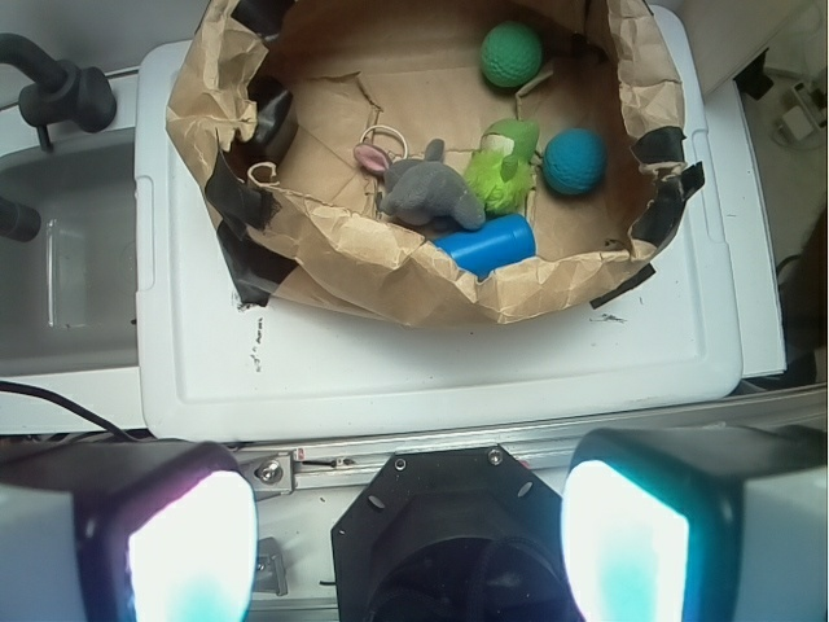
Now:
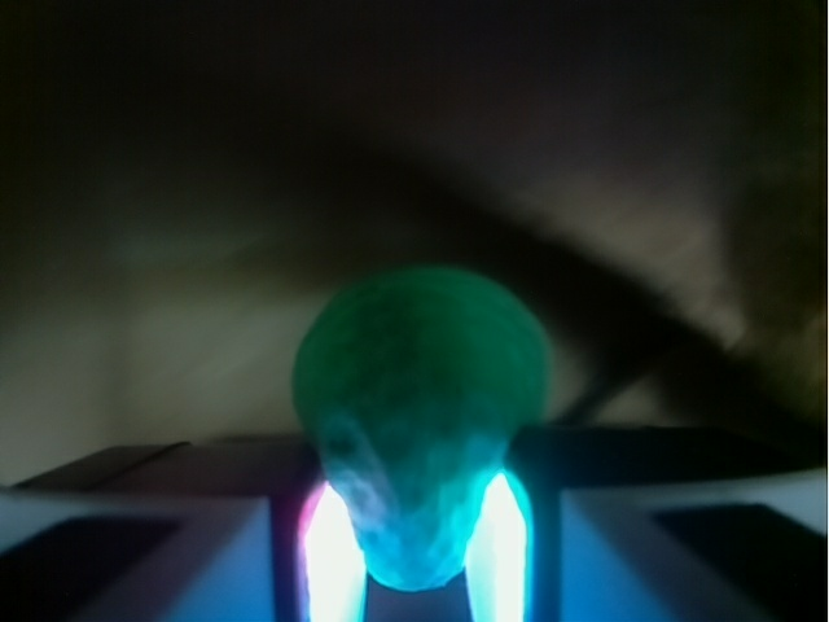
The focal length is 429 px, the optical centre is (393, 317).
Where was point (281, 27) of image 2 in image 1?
out of view
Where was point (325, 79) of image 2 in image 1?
out of view
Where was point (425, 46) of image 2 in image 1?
out of view
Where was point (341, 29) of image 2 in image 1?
out of view
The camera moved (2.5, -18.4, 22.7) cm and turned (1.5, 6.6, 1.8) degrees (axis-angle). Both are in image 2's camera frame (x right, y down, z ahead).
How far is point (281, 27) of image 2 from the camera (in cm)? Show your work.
In image 1: out of view, so can't triangulate
Depth by eye: about 8.3 cm
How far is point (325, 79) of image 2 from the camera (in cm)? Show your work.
In image 1: out of view, so can't triangulate
Depth by eye: about 8.3 cm
